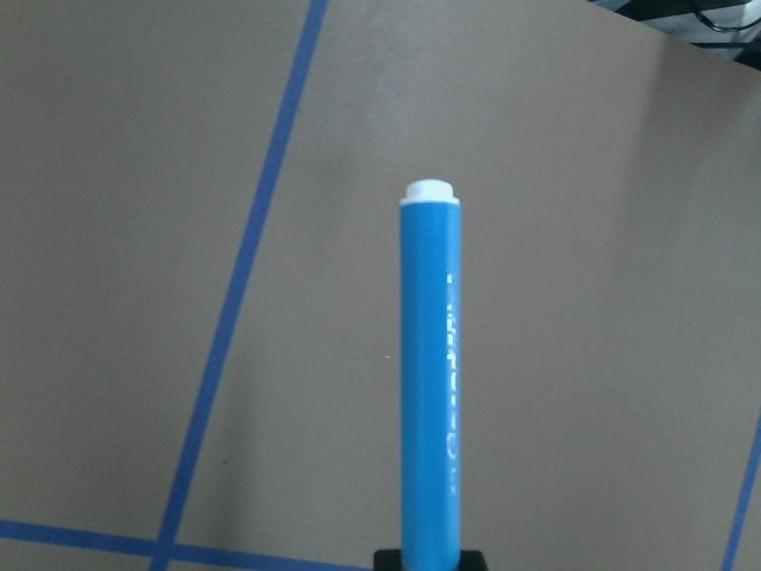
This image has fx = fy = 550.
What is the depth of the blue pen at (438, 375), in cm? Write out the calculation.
True span ≈ 1.5 cm
Edge pixels: (402, 375), (459, 375)
Span in pixels = 459 - 402 = 57 px
Distance from the camera = focal length × true span / span in pixels = 550 × 1.5 / 57 = 14.5 cm
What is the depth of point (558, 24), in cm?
36.6
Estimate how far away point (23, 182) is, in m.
0.30
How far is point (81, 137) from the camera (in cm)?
30.5
